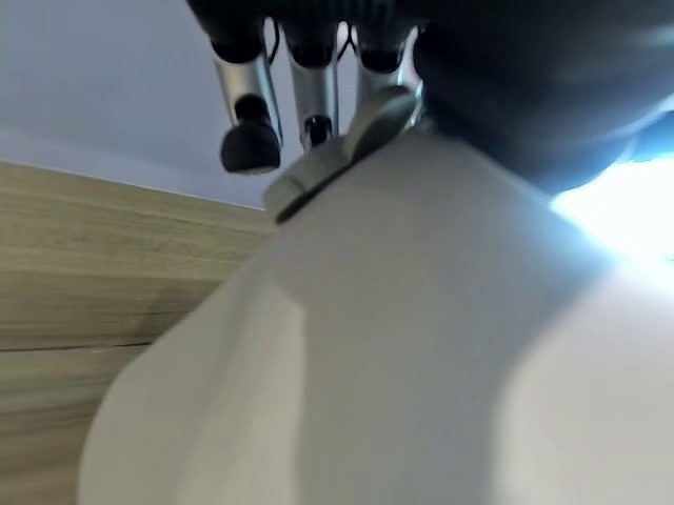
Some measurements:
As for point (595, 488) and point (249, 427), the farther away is point (249, 427).
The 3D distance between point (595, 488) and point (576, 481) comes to 0.4 cm.
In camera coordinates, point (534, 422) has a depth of 6.8 cm.
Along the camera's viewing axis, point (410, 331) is 7.5 cm out.
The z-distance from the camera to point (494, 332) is 7.2 cm.
